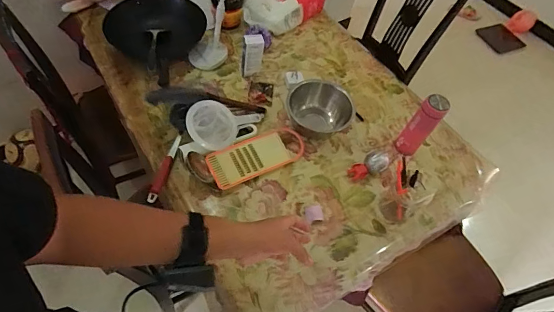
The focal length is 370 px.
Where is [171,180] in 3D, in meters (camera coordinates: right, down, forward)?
(-0.272, 0.063, 0.925)

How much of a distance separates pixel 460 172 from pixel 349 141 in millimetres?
308

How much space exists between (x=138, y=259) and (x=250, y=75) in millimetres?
783

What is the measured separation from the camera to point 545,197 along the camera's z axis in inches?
84.23

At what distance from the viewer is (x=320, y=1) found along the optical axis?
134.9 cm

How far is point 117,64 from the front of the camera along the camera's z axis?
111.8 centimetres

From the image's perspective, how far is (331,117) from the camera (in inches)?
41.05

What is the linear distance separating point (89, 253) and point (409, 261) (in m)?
1.035

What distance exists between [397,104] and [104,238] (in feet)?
3.148

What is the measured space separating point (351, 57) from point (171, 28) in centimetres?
61.1

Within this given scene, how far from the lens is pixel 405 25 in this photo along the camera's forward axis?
5.238ft

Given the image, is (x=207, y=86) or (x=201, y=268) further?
(x=207, y=86)

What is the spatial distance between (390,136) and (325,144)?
0.196 meters

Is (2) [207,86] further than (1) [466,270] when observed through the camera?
No

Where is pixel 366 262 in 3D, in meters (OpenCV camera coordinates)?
(0.211, 0.252, 0.887)

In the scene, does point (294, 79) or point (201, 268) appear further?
point (294, 79)

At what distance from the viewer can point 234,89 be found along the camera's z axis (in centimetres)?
112.2

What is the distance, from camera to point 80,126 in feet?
4.310

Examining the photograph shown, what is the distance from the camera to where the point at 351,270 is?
86.3 centimetres

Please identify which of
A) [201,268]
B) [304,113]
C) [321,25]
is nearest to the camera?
[201,268]

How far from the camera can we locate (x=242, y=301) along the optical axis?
794 mm

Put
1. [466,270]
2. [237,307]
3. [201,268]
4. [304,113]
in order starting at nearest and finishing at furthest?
[201,268]
[237,307]
[304,113]
[466,270]

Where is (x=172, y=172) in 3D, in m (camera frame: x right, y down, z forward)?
(-0.268, 0.043, 0.926)
